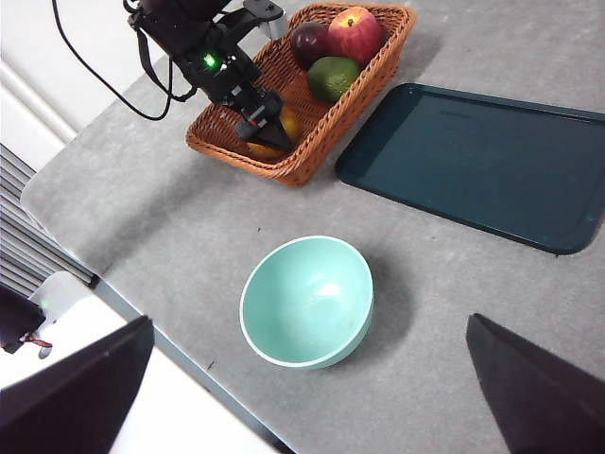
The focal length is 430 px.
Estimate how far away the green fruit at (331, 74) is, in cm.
51.3
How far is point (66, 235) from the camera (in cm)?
61.6
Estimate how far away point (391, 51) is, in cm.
50.1
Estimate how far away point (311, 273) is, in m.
0.42
